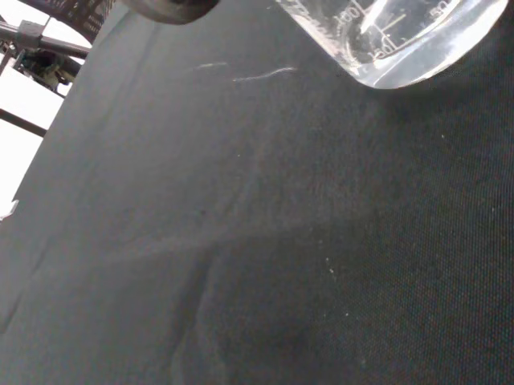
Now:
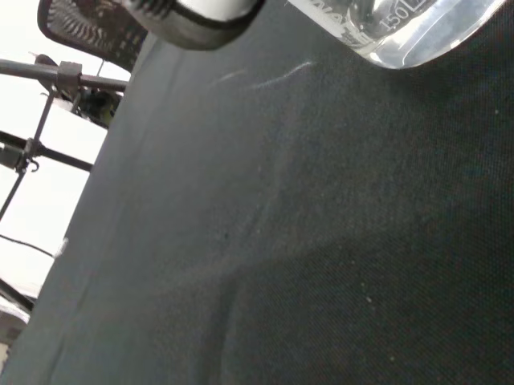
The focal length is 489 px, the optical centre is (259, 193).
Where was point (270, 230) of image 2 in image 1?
[247, 210]
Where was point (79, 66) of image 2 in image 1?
[40, 27]
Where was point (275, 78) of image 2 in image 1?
[257, 76]
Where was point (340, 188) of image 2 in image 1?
[312, 181]
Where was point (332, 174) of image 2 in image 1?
[307, 169]
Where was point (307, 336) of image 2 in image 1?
[278, 297]
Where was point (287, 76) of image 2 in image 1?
[269, 77]
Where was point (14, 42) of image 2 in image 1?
out of view
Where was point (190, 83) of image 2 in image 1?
[166, 64]
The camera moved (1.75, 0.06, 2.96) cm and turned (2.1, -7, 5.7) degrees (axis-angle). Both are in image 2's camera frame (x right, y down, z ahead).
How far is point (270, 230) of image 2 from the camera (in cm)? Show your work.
Same point in image 1: (247, 210)
Lens distortion: small
Corrected for the turn = (247, 210) rotated by (-2.1, 7, -5.7) degrees = (310, 226)
Parallax in x = 310 − 270 = 40 px
Pixels from centre = 310 − 259 = 51 px
Depth = (focal length × move right − pixels from centre × move ahead) ÷ parallax = (489 × 1.75 − 51 × 2.96) ÷ 40 = (855.75 − 150.96) ÷ 40 = 704.79 ÷ 40 = 17.6 cm
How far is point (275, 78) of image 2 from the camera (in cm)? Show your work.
Same point in image 1: (257, 76)
Lens distortion: small
Corrected for the turn = (257, 76) rotated by (-2.1, 7, -5.7) degrees = (306, 92)
Parallax in x = 306 − 275 = 31 px
Pixels from centre = 306 − 259 = 47 px
Depth = (focal length × move right − pixels from centre × move ahead) ÷ parallax = (489 × 1.75 − 47 × 2.96) ÷ 31 = (855.75 − 139.12) ÷ 31 = 716.63 ÷ 31 = 23.1 cm
